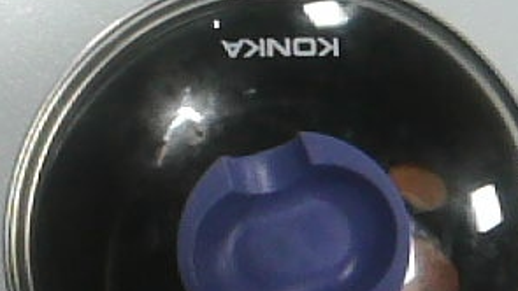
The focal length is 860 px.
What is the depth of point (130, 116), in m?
0.28
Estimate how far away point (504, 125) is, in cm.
27.6
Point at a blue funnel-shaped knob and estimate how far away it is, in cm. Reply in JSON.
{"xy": [295, 246], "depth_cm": 23.2}
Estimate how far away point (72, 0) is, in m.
0.37
